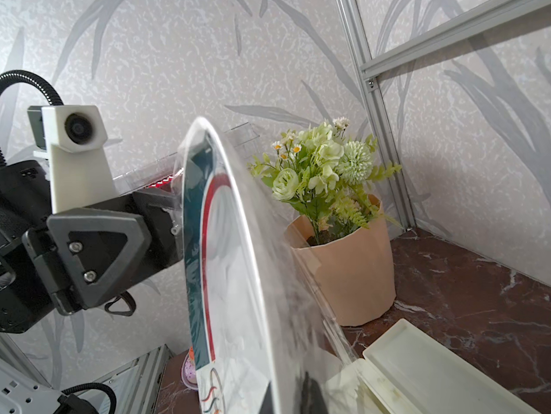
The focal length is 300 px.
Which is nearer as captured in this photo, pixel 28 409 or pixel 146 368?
pixel 28 409

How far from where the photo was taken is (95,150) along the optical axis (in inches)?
9.68

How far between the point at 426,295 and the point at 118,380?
2.395 feet

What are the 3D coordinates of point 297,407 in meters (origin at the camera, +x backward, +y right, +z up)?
(-0.066, 0.005, -0.043)

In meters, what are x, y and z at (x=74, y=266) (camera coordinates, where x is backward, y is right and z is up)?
(-0.210, -0.138, -0.039)

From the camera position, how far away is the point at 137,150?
2.255 feet

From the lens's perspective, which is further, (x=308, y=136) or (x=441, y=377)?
(x=308, y=136)

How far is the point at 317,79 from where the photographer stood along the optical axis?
2.352 ft

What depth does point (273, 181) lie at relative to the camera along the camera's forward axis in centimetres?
52.3

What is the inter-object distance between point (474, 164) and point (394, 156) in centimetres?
24.5

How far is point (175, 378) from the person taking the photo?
64.4cm

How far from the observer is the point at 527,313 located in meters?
0.413

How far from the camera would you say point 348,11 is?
67.9 cm

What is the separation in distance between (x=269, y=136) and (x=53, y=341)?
704 millimetres

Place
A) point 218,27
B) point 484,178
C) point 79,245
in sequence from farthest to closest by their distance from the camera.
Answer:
point 218,27 → point 484,178 → point 79,245

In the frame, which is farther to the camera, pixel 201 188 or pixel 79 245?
pixel 79 245

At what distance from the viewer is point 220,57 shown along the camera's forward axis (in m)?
0.678

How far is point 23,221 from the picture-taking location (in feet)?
0.890

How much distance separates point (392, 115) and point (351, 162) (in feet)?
1.043

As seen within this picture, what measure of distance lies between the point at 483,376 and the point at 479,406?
0.033 meters

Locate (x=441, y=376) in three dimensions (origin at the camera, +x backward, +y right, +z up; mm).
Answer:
(-310, 184, -175)

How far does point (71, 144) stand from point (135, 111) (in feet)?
1.629

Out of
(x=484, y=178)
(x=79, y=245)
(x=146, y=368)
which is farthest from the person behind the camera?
(x=146, y=368)
